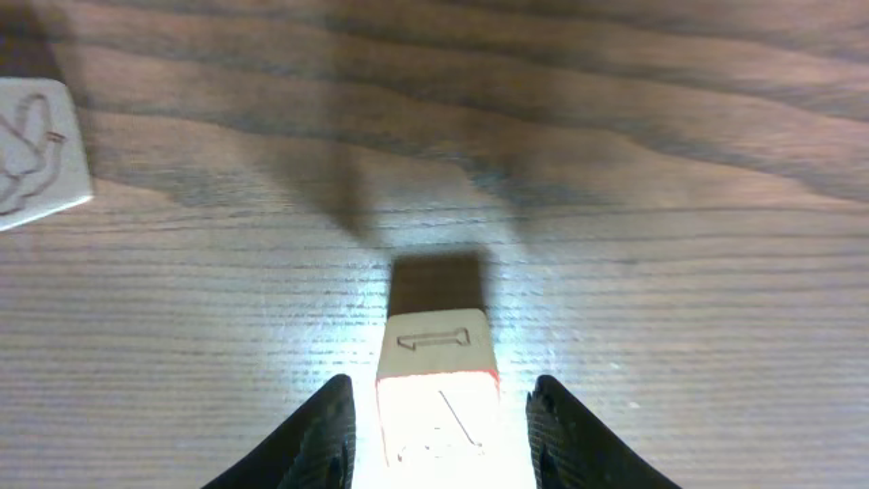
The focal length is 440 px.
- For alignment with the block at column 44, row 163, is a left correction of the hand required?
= yes
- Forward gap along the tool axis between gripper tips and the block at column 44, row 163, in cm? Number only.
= 2.8
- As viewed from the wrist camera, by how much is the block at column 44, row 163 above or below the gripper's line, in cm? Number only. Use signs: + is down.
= -4.5
